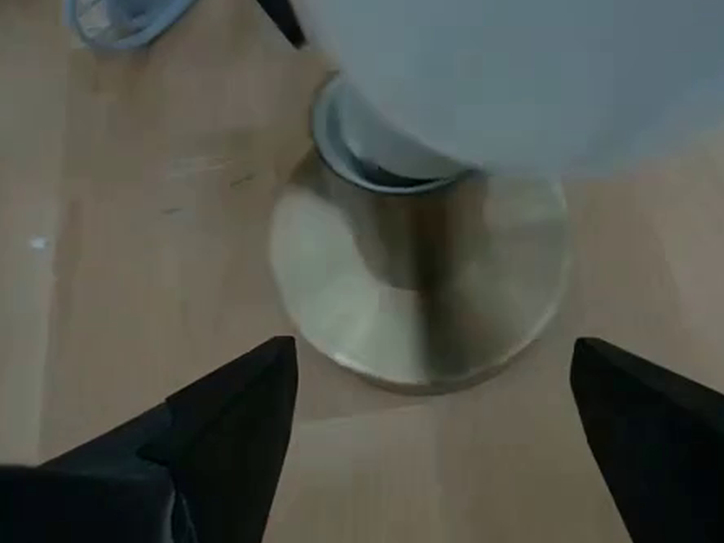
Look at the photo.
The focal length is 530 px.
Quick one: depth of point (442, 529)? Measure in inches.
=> Its depth is about 5.8 inches.
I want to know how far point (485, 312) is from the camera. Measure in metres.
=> Close to 0.170 metres.
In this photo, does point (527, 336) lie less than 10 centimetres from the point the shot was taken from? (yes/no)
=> no
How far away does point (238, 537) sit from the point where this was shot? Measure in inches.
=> The camera is 3.1 inches from point (238, 537).
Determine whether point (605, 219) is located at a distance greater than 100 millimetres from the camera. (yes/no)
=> yes
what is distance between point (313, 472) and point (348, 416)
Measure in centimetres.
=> Just about 1.9 centimetres.
